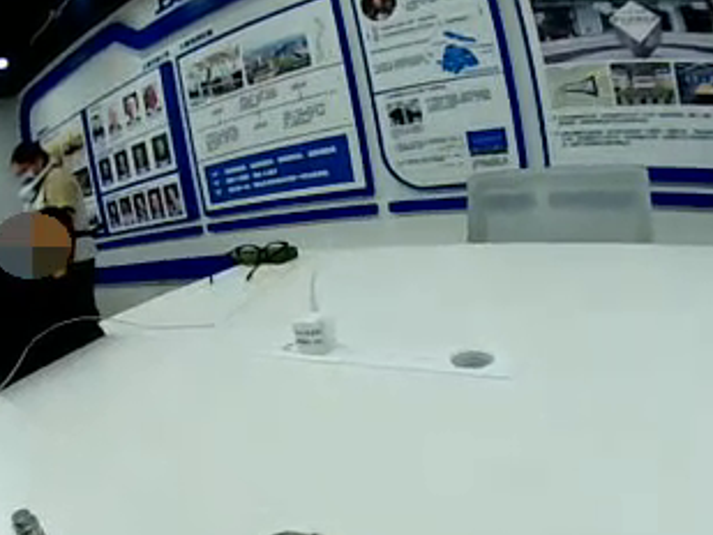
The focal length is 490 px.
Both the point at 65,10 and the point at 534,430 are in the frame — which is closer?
the point at 534,430

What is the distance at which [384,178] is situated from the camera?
236.1 cm

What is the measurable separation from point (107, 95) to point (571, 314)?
3.61 m

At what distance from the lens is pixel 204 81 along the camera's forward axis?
2699mm

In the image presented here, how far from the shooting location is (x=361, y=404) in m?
0.39

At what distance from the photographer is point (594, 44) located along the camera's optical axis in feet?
5.59

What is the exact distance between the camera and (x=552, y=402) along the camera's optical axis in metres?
0.34

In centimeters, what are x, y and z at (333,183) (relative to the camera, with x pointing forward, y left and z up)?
(250.3, 11.4, 44.0)

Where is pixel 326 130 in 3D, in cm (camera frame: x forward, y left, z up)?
(243.0, 14.1, 70.9)

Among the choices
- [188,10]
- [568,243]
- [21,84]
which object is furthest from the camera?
[21,84]

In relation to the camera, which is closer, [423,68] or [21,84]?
[423,68]

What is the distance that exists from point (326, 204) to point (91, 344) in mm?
1952

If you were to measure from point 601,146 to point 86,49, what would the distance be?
3.58 m

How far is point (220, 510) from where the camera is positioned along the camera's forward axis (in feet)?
0.86

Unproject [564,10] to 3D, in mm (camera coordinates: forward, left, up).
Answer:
(1714, -897, 1102)

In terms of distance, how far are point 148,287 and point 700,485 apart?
376.3cm

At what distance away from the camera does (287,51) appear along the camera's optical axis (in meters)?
2.39

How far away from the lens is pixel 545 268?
74.7 centimetres

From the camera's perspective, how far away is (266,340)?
58.7 centimetres

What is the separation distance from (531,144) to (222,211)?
185.5 centimetres

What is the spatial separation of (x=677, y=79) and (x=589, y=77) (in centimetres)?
39.4

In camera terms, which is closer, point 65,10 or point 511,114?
point 511,114

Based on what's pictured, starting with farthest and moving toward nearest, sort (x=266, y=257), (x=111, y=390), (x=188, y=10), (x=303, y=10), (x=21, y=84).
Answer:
(x=21, y=84) > (x=188, y=10) > (x=303, y=10) > (x=266, y=257) > (x=111, y=390)
